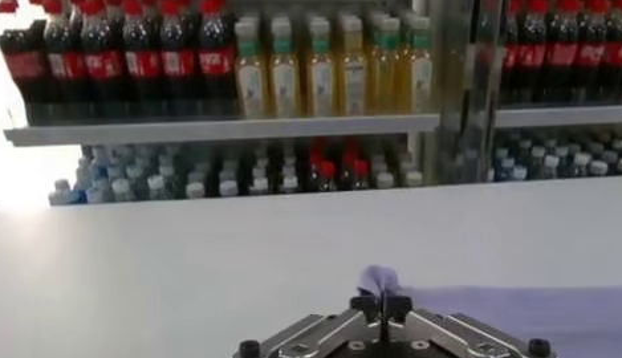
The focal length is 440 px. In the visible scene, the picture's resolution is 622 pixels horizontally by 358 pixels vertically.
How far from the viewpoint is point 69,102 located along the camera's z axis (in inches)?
36.68

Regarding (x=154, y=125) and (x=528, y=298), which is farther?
(x=154, y=125)

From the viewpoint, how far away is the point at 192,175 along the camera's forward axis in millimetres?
1060

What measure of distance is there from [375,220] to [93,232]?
24.6cm

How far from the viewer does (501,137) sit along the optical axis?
1202 millimetres

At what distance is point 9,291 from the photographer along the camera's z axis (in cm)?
32.6

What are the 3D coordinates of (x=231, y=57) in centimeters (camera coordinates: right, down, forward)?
(-15.8, -24.4, 91.4)

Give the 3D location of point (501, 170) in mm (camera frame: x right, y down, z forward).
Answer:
(492, -23, 1084)

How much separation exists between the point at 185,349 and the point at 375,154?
3.065 feet

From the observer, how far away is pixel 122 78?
0.916 m

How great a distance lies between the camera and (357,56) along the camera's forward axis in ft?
3.019

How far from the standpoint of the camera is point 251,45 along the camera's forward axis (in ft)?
2.974

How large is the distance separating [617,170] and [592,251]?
3.061 ft

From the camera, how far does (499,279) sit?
309 mm

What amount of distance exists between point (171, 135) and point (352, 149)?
428mm

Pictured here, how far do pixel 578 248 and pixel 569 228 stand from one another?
31 millimetres

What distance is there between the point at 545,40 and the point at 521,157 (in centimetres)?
30.6

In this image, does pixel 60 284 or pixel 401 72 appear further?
pixel 401 72

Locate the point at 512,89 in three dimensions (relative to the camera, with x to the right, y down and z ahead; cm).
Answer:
(46.3, -20.6, 97.1)

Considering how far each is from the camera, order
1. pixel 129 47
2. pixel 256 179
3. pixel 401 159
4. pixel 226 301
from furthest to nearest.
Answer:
pixel 401 159 > pixel 256 179 > pixel 129 47 > pixel 226 301

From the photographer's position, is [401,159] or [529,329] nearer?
[529,329]

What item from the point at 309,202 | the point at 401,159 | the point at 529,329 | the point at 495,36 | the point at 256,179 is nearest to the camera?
the point at 529,329

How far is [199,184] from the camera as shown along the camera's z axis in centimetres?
101.3
